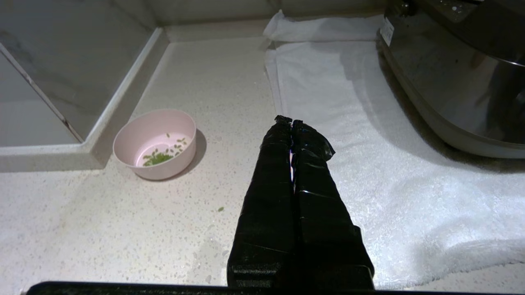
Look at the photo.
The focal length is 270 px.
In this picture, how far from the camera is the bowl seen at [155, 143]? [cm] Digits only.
43.0
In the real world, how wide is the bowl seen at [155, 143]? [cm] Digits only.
11.6
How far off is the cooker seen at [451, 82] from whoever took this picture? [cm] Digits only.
30.0
